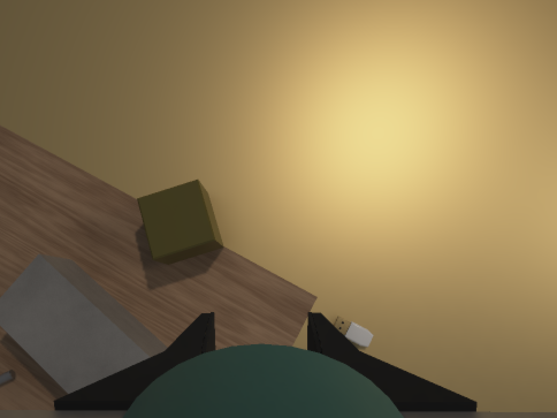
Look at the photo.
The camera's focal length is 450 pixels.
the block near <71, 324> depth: 13.5 inches.
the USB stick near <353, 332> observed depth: 15.4 inches.
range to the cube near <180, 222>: 14.3 inches.
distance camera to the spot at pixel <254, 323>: 15.8 inches.
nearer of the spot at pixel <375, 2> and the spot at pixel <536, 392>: The spot at pixel <536, 392>.
